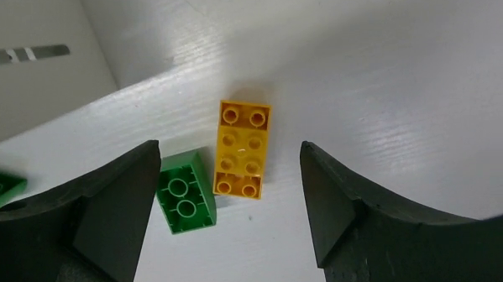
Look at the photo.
Which direction in the image, down or up, should the white slatted container at x=18, y=86 be moved toward the lego brick at x=185, y=194?
down
Pretend the robot grabs the white slatted container at x=18, y=86 and brings it to the lego brick at x=185, y=194. Does the gripper carry it left or right in the frame?
right
Does sliding the lego brick at x=185, y=194 across to the white slatted container at x=18, y=86 bring it closer to the camera or take it farther from the camera?
closer
